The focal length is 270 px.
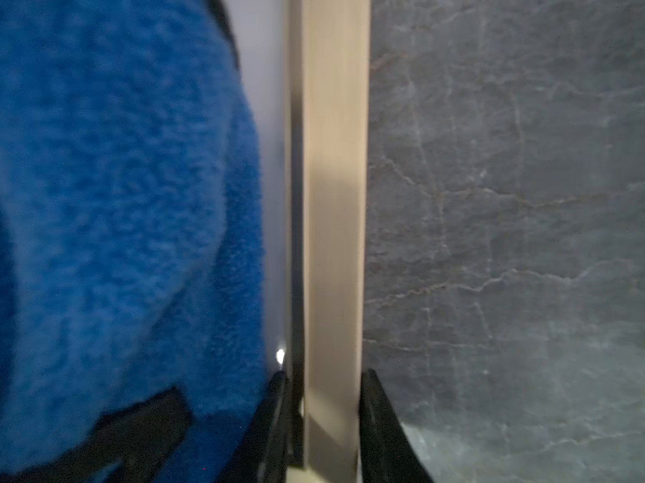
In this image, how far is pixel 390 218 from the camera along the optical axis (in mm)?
92

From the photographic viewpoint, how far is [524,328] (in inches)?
3.57

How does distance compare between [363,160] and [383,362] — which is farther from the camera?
[383,362]

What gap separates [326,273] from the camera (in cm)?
8.4

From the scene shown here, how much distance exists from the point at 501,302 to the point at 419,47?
0.081m

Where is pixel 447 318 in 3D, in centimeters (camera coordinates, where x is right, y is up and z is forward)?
(4.3, -2.5, 9.4)

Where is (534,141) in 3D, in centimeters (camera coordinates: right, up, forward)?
(6.4, 2.8, 8.3)

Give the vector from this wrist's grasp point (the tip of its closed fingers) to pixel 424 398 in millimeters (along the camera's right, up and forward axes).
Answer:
(34, -3, 4)

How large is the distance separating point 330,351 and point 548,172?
0.276ft

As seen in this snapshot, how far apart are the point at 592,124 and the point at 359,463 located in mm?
119

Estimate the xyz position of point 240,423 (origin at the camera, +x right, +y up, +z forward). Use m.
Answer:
(-0.028, -0.057, 0.091)

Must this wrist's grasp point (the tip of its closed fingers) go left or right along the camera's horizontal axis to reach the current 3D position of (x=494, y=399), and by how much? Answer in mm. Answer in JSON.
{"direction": "right", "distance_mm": 56}

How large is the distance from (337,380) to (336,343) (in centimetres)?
1.1

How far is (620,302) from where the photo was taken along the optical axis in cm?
8.5

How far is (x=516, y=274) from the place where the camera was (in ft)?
0.292

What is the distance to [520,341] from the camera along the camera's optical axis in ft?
0.300

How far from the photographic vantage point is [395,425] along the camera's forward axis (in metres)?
0.070

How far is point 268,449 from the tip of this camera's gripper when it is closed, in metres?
0.034

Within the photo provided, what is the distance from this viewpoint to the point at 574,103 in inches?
3.15

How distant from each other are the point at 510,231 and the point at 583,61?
4.8cm

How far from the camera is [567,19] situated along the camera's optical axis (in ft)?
0.254

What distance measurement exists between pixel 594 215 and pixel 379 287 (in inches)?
2.64
